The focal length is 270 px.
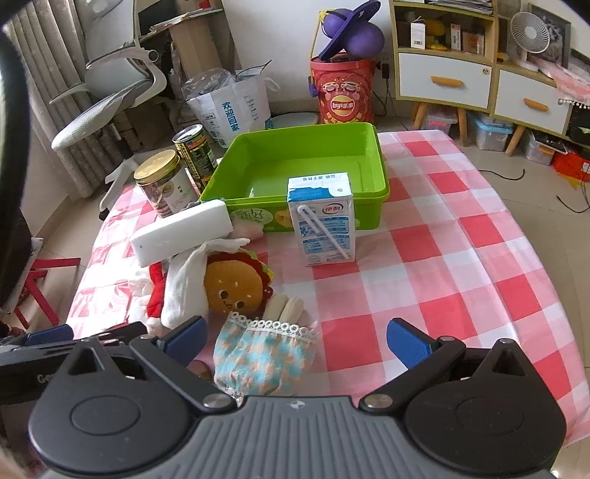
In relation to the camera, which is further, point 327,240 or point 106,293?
point 106,293

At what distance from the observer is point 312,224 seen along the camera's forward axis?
280 millimetres

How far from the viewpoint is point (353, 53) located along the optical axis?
815mm

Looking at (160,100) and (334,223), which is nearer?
(334,223)

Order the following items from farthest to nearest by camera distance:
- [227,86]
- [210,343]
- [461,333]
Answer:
[227,86], [210,343], [461,333]

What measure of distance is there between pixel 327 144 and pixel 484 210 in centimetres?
28.7

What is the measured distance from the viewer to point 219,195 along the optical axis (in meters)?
0.40

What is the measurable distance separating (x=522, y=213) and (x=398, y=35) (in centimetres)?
74.9

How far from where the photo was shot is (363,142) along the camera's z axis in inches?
17.42

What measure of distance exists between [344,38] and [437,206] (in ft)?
2.74

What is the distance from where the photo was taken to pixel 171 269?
0.25 m

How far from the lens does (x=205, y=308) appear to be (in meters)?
0.26

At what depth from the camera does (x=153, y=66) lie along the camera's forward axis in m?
0.86

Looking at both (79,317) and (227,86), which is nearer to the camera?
(79,317)

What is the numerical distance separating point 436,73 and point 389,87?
0.28 metres

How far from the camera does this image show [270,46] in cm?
104.8

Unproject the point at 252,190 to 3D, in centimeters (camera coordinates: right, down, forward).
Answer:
(-7.5, -11.2, 45.5)

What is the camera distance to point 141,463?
0.107 feet

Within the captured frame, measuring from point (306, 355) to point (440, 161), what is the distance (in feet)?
1.34

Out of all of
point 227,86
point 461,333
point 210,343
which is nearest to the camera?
point 461,333

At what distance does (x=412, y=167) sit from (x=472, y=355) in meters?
0.42

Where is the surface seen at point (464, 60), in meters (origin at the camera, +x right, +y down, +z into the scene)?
(0.581, -0.676, 0.636)

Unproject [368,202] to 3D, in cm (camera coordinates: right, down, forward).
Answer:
(8.2, -6.1, 30.3)
